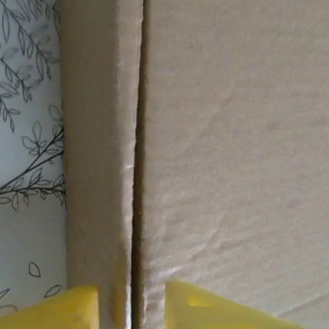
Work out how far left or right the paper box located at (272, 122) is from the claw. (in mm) The side-to-side move that centers the gripper on the paper box located at (272, 122) is 47 millimetres right.
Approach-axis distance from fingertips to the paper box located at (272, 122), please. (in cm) Moving straight along its axis, the tool tip reaches the level of the paper box located at (272, 122) after 5.2 centimetres.
